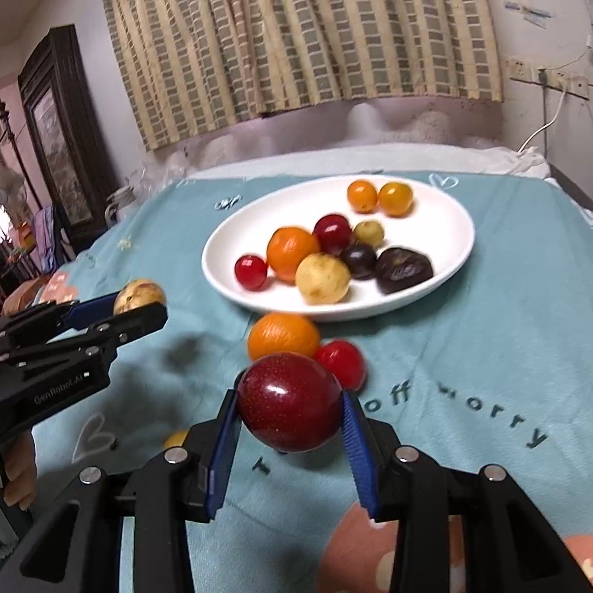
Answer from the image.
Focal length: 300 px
### What is the distance between the camera and the dark red fruit? In centimetres, please. Tell me briefly.
Approximately 10.6 centimeters.

### Does the dark red fruit fit in 2 centimeters of space side to side? (Y/N)
N

